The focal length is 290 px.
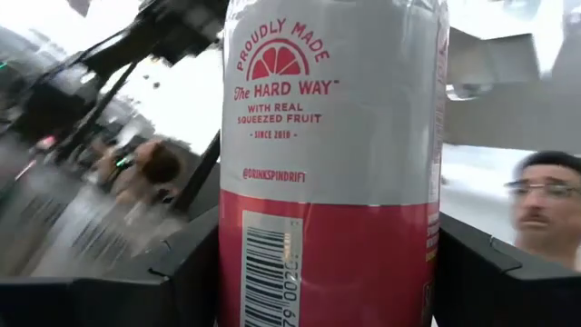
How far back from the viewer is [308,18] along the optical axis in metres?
0.066

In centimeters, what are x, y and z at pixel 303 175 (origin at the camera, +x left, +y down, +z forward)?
(-0.3, 0.2, 6.6)

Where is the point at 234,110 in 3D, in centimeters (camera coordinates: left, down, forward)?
(1.5, -1.5, 7.7)

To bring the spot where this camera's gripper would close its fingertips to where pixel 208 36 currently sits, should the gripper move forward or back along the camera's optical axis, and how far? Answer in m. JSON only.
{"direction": "forward", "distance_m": 0.203}

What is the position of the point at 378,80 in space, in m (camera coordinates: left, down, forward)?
(-0.019, -0.019, 0.065)

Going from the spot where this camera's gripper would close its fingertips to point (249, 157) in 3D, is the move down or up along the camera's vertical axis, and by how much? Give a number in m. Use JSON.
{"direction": "up", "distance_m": 0.021}

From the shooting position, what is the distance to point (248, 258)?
71 millimetres

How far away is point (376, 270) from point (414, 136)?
0.105 ft

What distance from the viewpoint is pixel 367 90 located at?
0.065 metres

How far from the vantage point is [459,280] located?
0.244ft

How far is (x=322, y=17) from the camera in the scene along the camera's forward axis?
0.065 meters

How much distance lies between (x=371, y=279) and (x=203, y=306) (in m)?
0.046

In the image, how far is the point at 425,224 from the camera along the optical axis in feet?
0.237

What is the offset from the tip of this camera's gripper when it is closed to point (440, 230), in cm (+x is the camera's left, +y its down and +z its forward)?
(-3.1, -0.1, -2.8)

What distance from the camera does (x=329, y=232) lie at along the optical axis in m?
0.065

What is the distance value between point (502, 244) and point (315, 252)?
0.046 meters

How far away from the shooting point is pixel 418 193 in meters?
0.070

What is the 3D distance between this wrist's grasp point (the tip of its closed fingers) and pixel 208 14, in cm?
29.1

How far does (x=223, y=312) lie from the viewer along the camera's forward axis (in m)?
0.078

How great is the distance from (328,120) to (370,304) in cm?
4.2
